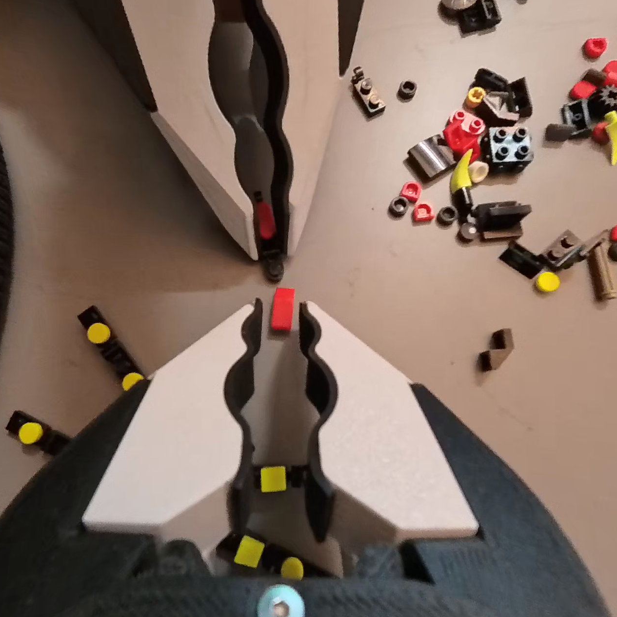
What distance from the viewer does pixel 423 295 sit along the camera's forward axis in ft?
0.550

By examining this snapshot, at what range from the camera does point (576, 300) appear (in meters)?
0.168

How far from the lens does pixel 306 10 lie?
0.413 feet

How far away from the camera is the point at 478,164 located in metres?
0.175

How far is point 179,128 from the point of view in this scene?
12.6 cm

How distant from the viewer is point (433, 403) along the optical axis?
0.291 ft

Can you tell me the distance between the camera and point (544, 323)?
0.166 meters

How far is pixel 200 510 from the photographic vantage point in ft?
0.205

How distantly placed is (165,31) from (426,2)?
147 mm

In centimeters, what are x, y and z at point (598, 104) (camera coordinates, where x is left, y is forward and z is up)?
(-12.3, 18.4, 8.5)

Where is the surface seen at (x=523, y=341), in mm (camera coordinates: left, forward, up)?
(-86, 164, -15)

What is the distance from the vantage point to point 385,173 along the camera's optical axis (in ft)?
0.596

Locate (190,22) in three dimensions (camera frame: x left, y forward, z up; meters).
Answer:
(0.034, 0.117, 0.080)
